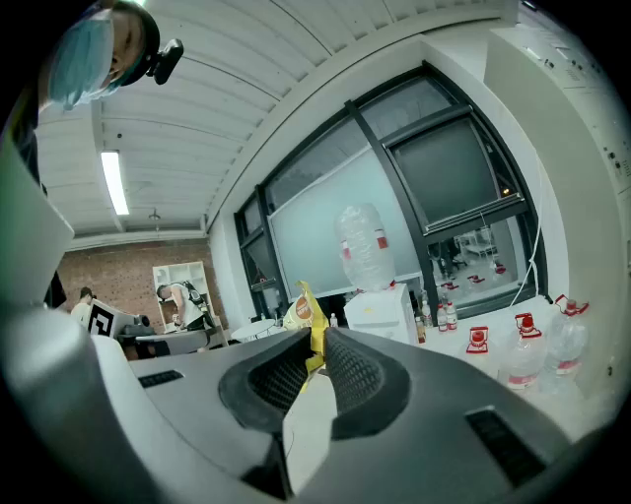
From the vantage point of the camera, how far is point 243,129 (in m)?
1.50

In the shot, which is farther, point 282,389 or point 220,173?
point 220,173

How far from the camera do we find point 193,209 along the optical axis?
259.2cm

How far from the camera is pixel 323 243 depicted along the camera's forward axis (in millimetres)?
1659

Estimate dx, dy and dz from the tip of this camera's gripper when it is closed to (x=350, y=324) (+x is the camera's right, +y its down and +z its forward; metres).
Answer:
(0.199, 0.347, 0.690)

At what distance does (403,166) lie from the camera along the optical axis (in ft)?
3.58

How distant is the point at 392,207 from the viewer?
1.19m

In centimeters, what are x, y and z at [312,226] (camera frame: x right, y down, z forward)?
(-5.7, -32.6, 173.9)

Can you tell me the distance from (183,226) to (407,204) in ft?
13.98

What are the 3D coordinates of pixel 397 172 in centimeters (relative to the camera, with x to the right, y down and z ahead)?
(67.1, -67.9, 105.9)

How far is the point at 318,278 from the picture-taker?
174.3 centimetres

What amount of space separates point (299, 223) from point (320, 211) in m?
0.36

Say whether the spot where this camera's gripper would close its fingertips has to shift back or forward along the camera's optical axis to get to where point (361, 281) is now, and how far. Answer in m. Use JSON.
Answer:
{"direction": "forward", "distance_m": 0.638}

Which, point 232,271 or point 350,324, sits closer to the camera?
point 350,324

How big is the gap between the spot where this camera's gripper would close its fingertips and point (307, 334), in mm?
9

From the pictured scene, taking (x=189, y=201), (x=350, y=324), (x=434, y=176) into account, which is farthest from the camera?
(x=189, y=201)

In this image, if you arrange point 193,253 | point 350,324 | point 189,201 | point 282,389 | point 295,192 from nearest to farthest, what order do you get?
point 282,389 < point 350,324 < point 295,192 < point 189,201 < point 193,253

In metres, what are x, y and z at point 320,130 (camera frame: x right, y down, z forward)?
(0.050, -1.522, 1.518)

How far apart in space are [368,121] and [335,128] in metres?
0.39

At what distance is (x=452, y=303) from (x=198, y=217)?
4.45 meters

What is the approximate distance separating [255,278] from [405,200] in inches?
99.73

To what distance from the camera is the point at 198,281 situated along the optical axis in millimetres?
2727

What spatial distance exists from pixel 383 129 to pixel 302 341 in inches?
73.26

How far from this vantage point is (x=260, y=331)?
1.45 m

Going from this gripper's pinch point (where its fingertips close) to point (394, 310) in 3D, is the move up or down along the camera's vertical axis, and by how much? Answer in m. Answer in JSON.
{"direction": "down", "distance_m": 0.215}

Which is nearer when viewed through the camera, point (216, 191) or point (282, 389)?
point (282, 389)

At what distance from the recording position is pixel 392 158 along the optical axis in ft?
3.49
